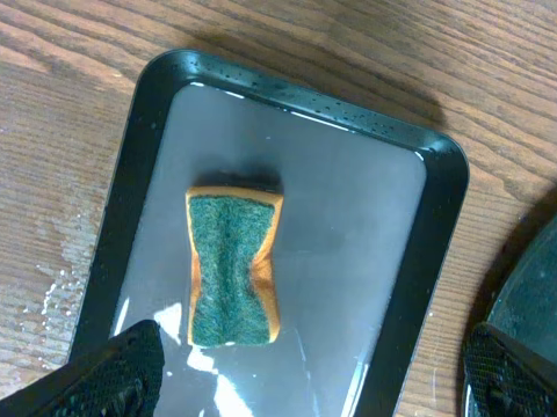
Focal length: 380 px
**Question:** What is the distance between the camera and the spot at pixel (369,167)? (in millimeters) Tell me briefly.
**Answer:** Seen from the camera, the spot at pixel (369,167) lies at a depth of 245 mm.

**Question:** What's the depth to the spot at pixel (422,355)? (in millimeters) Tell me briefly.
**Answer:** The depth of the spot at pixel (422,355) is 263 mm.

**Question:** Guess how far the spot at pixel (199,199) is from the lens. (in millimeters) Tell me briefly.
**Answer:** The spot at pixel (199,199) has a depth from the camera of 209 mm.

